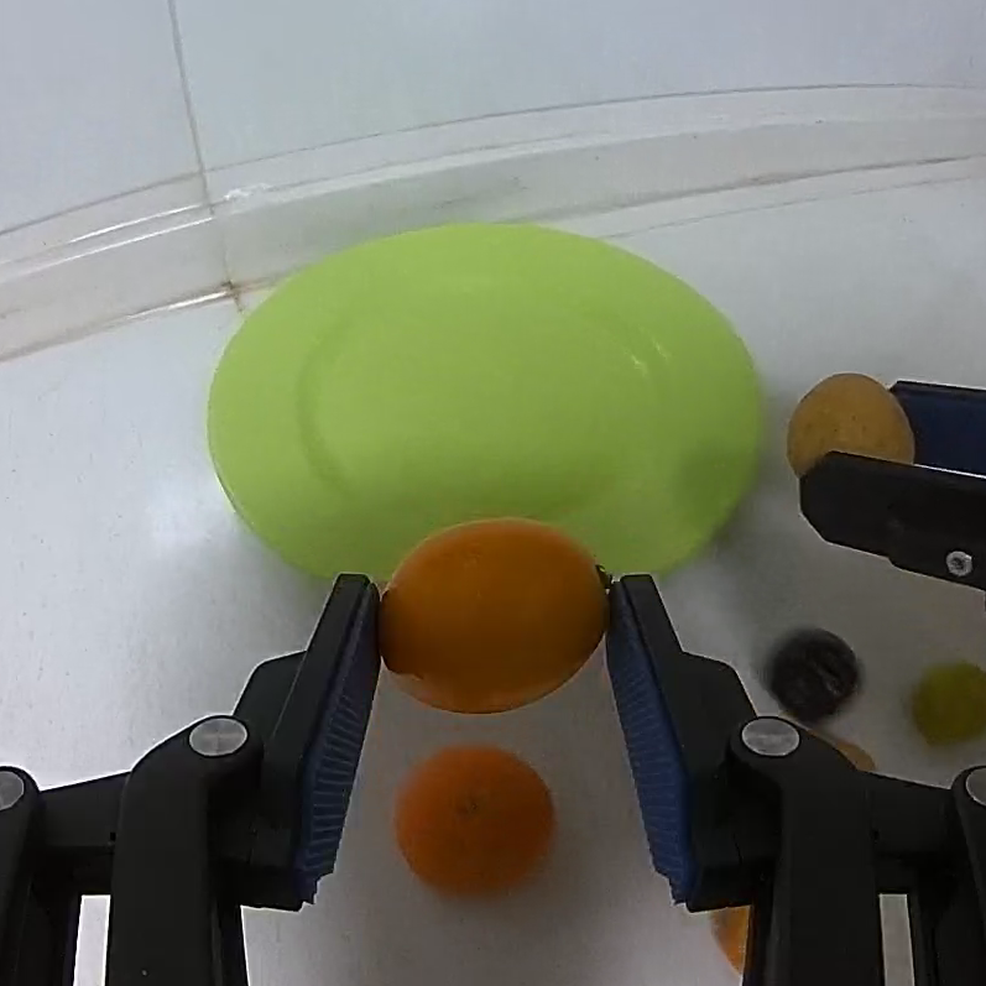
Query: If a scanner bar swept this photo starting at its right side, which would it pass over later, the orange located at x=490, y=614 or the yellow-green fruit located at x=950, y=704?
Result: the orange
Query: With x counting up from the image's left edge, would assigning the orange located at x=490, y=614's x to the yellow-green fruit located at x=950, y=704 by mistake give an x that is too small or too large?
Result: too small
